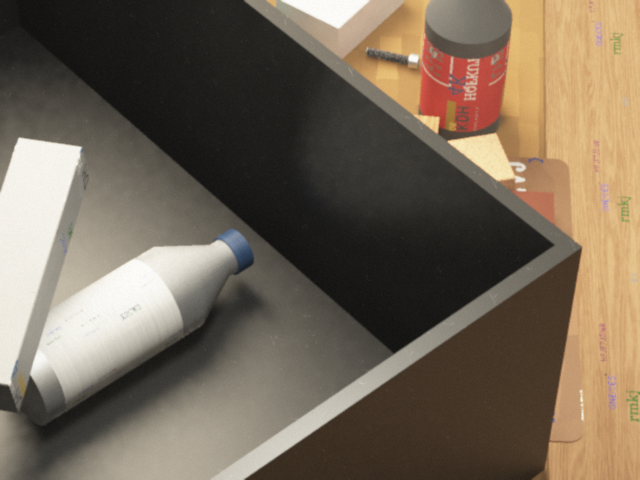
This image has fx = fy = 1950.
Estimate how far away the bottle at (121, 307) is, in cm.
133.5
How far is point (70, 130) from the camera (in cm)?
150.4
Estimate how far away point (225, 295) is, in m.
1.39
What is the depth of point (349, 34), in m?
1.56
